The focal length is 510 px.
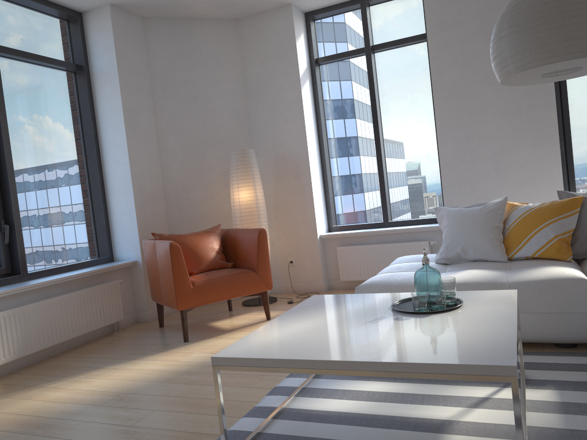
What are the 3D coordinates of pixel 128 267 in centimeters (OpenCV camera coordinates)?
(-158, 46, 485)

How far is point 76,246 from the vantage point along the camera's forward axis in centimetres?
470

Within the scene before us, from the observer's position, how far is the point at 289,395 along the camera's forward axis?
2.61m

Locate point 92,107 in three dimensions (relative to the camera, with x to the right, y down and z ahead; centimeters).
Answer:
(-193, -108, 486)

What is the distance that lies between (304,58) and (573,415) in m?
4.28

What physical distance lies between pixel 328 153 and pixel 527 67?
3.49 m

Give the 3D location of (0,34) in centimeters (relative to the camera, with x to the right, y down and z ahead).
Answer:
(-241, -153, 418)

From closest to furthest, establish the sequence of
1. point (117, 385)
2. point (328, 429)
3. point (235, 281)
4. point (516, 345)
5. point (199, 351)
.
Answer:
point (516, 345) < point (328, 429) < point (117, 385) < point (199, 351) < point (235, 281)

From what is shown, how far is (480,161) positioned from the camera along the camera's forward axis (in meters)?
4.61

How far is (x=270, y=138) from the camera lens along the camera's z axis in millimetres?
5429

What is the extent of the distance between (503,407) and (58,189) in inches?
157

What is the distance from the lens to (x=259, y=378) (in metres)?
2.96

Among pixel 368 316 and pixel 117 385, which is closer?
pixel 368 316

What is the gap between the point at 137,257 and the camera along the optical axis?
4.83 metres

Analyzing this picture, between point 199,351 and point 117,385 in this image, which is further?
point 199,351

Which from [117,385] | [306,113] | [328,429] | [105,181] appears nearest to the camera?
[328,429]

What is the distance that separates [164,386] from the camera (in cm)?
300

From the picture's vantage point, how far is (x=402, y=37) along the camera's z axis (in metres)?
5.24

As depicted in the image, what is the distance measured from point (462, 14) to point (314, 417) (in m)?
3.82

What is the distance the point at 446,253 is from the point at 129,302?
2.96 m

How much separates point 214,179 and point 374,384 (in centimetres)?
328

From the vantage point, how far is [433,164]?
17.1ft

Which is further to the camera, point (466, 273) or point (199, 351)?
point (199, 351)
